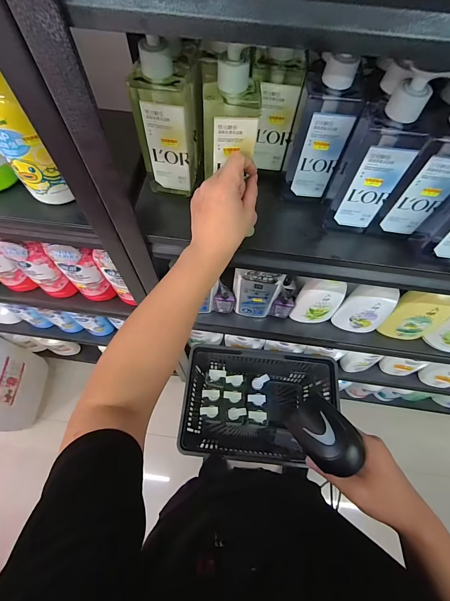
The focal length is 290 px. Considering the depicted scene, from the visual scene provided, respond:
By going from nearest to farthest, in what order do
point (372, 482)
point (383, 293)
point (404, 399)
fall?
point (372, 482)
point (383, 293)
point (404, 399)

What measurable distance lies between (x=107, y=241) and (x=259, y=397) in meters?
0.677

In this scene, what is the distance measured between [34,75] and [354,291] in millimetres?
624

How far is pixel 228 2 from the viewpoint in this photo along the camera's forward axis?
20.0 centimetres

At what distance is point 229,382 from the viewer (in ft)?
3.161

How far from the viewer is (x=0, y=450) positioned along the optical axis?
1775mm

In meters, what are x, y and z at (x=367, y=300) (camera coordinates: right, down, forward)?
(0.312, 0.000, 0.638)

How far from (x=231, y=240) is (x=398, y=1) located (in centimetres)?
24.9

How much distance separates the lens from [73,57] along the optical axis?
0.774 feet

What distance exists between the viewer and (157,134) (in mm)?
389

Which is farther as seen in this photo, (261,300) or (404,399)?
(404,399)

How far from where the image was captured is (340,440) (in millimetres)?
371

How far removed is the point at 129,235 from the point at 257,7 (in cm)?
31.0

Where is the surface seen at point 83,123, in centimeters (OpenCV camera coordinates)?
(-13.7, -17.2, 28.3)

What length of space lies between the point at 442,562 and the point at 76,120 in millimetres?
610

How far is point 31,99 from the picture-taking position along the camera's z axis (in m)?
0.273

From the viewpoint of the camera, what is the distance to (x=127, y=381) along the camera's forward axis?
326 mm

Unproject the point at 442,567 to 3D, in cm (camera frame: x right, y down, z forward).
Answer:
(24.3, 29.8, 32.7)

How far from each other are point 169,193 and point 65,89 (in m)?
0.243

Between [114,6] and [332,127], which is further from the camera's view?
[332,127]

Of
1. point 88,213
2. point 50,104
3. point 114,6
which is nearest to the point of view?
point 114,6

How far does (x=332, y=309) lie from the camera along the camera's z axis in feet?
2.295

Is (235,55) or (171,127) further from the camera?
(171,127)
